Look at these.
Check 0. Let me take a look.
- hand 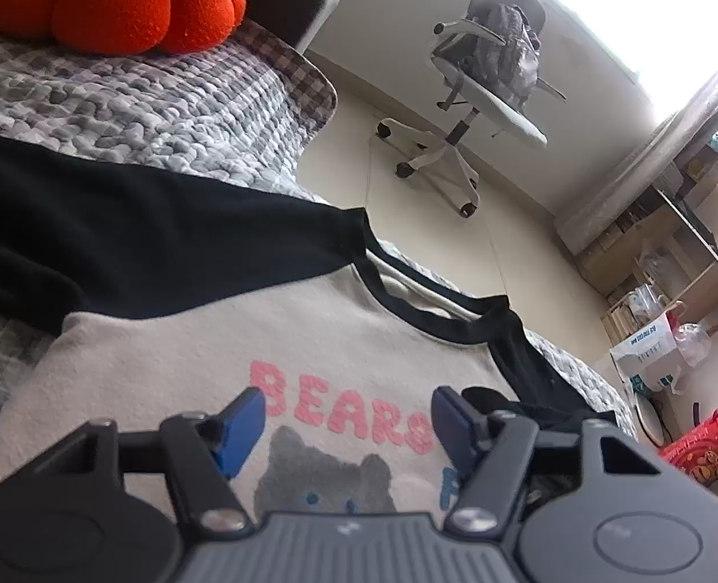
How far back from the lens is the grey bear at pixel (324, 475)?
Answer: It's roughly 17.5 centimetres from the lens.
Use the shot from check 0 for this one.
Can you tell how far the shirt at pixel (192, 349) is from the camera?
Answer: The shirt at pixel (192, 349) sits about 17.1 centimetres away.
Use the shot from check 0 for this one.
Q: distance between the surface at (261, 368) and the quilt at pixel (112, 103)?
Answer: roughly 24.4 centimetres
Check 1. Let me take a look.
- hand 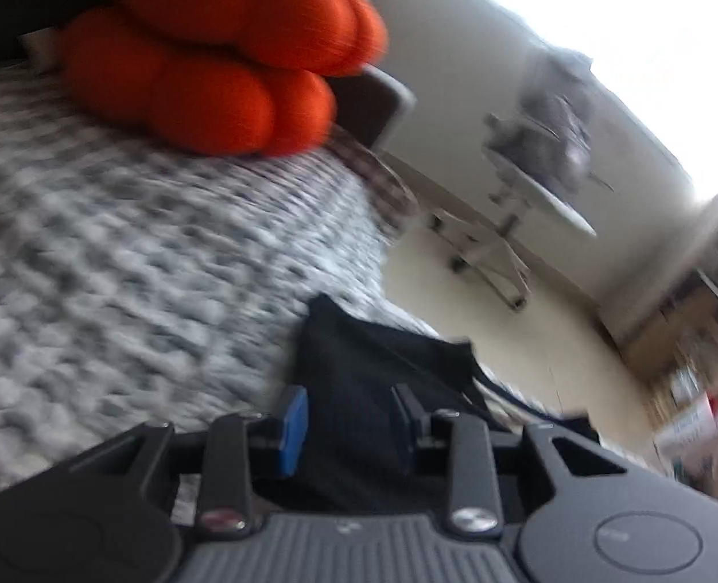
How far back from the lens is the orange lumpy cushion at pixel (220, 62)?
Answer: 36.1 centimetres.
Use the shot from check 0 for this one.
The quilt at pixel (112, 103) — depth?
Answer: Maybe 26.8 centimetres.
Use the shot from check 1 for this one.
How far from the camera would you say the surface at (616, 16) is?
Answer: 155.6 centimetres, roughly.
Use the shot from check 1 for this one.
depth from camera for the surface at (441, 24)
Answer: About 171.8 centimetres.
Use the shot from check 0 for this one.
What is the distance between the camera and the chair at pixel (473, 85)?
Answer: About 134.6 centimetres from the camera.
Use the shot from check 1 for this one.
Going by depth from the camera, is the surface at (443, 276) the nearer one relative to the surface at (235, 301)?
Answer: No
